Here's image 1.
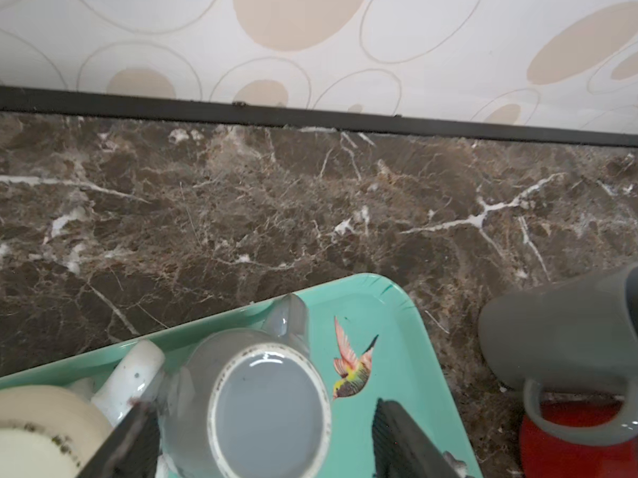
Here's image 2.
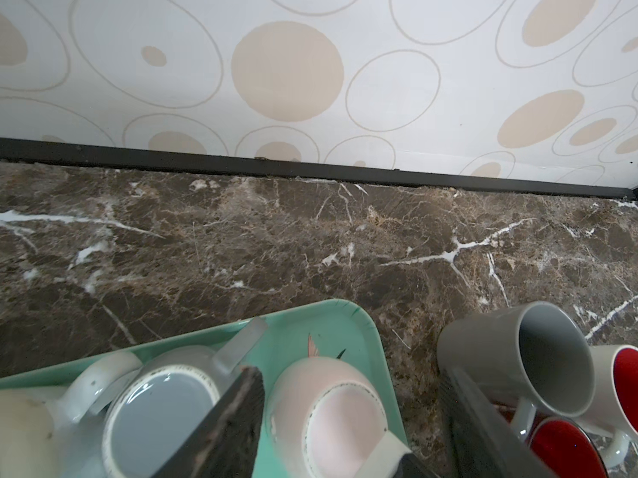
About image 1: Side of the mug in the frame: right.
